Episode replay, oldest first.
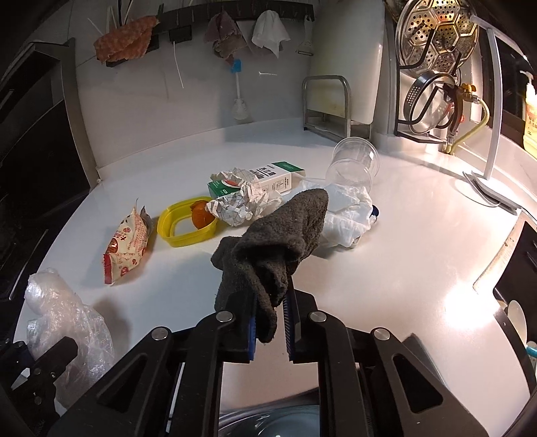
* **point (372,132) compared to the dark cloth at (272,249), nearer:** The dark cloth at (272,249)
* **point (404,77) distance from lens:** 285 mm
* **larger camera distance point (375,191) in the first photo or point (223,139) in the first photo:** Point (223,139) in the first photo
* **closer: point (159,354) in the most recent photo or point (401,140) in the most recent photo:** Point (159,354) in the most recent photo
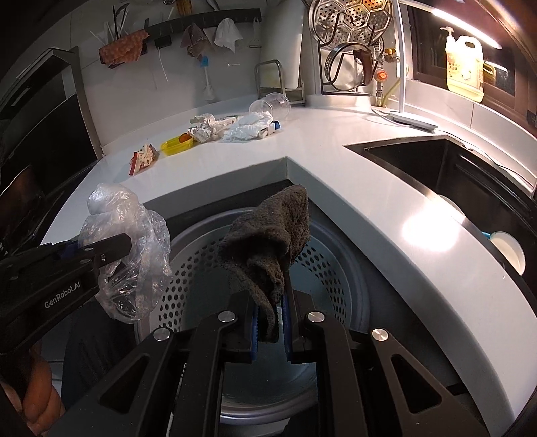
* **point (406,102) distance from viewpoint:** 514 mm
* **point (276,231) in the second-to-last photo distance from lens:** 95 mm
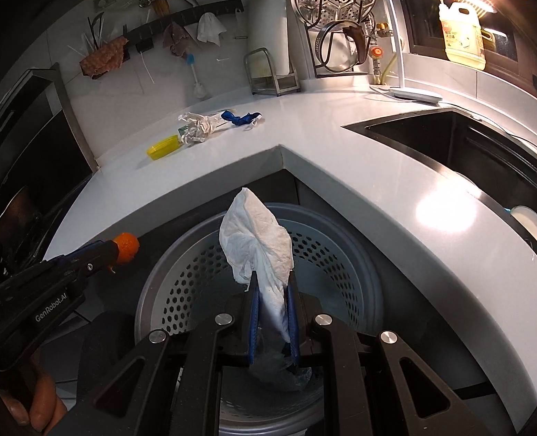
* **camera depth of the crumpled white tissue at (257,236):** 118 mm
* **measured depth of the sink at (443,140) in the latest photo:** 351 mm
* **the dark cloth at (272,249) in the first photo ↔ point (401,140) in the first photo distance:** 478 mm
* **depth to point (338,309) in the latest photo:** 261 mm
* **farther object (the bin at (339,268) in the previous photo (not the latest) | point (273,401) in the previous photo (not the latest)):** The bin at (339,268) in the previous photo (not the latest)
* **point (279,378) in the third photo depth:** 289 mm
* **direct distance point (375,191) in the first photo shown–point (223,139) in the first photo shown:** 442 mm
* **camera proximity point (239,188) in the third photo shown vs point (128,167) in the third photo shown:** Point (239,188) in the third photo shown
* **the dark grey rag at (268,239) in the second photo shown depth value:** 96 mm
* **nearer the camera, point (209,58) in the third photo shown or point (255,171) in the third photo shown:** Point (255,171) in the third photo shown
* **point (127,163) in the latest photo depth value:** 451 mm
